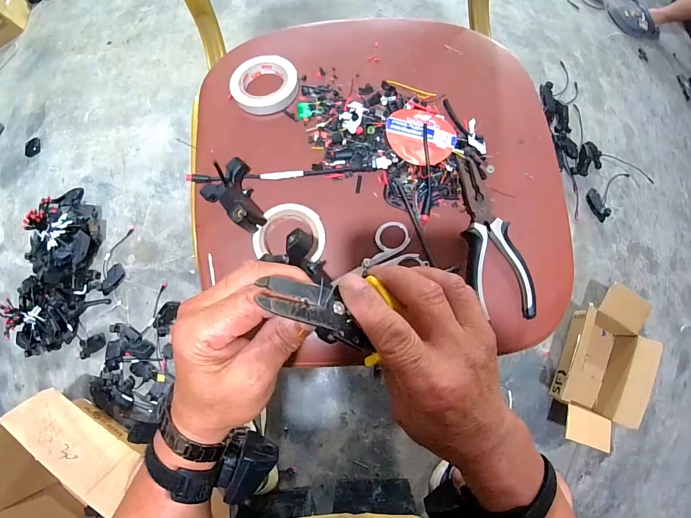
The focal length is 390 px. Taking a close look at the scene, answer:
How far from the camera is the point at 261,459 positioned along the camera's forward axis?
27.0cm

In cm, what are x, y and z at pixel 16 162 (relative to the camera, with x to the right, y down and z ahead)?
(-98.1, -34.0, 87.4)

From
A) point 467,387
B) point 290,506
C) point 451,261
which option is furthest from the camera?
point 290,506

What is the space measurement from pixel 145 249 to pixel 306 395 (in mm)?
496

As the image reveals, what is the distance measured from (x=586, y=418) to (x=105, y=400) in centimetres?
107.5

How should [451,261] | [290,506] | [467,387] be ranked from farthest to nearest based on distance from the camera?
[290,506], [451,261], [467,387]

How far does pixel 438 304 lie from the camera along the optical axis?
23.0 cm

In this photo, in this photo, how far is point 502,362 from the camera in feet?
2.569

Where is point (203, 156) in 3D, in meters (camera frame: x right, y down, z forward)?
(-0.143, -0.109, 0.381)

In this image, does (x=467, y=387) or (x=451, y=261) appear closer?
(x=467, y=387)

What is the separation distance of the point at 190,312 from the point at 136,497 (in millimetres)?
174

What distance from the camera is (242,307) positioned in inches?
8.39

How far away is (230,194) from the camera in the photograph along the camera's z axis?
32.1 centimetres

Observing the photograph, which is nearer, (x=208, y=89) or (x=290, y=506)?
(x=208, y=89)

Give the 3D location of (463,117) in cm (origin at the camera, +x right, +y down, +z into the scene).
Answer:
(12.6, -14.6, 37.6)

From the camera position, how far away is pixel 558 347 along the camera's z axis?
30.59 inches

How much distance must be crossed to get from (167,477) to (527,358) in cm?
76.6

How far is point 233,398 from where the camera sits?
21.8cm

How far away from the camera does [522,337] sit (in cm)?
34.5

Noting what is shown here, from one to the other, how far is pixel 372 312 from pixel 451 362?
55 millimetres

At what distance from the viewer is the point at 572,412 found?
0.658m

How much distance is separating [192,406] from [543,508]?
0.886 feet
